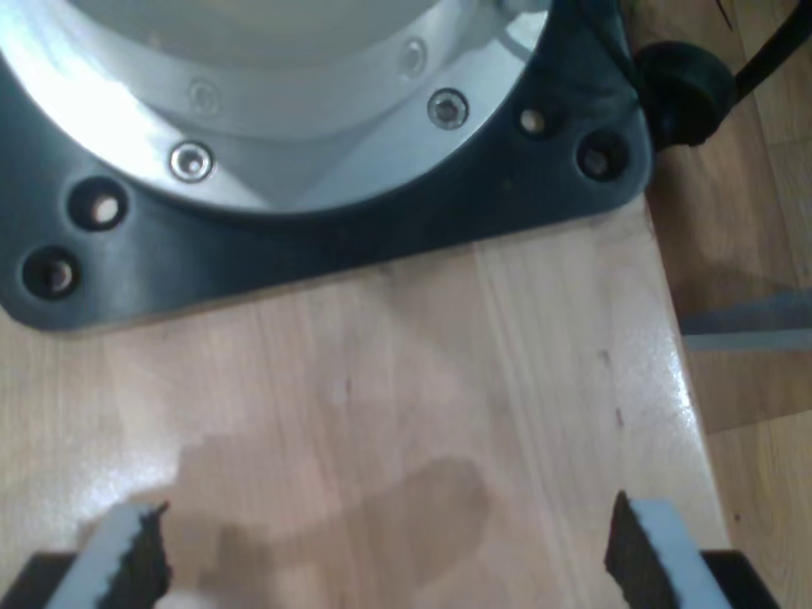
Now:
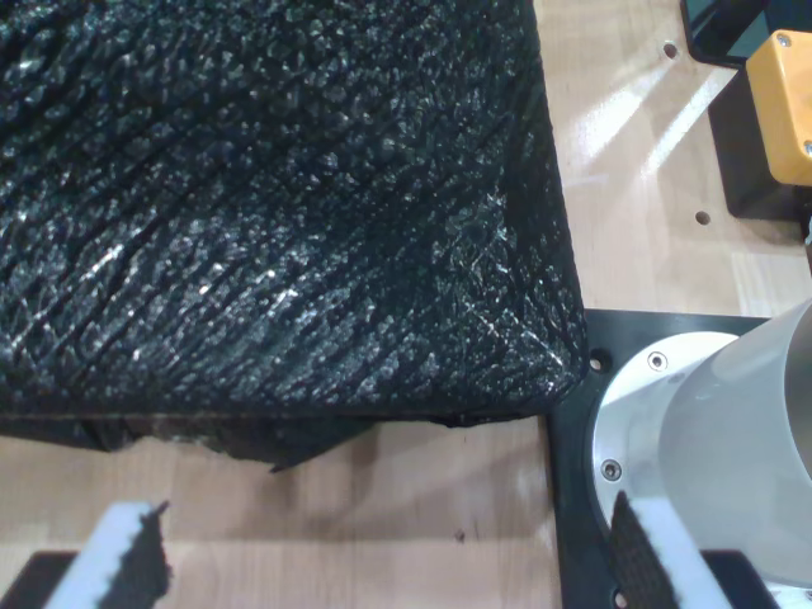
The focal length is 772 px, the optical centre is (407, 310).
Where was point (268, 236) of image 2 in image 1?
out of view
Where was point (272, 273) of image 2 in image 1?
out of view
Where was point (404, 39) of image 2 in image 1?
out of view
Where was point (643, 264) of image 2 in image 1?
out of view
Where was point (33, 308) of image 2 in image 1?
out of view
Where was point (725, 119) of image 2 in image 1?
out of view
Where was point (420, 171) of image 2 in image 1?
out of view
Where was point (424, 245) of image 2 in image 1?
out of view
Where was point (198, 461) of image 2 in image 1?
out of view
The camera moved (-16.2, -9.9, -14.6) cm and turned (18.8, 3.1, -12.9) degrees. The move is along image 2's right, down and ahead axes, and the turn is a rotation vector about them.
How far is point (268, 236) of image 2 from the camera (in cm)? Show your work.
In image 1: out of view, so can't triangulate
Estimated depth ≈ 23.2 cm
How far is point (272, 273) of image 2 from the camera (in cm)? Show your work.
In image 1: out of view, so can't triangulate
Estimated depth ≈ 22.8 cm
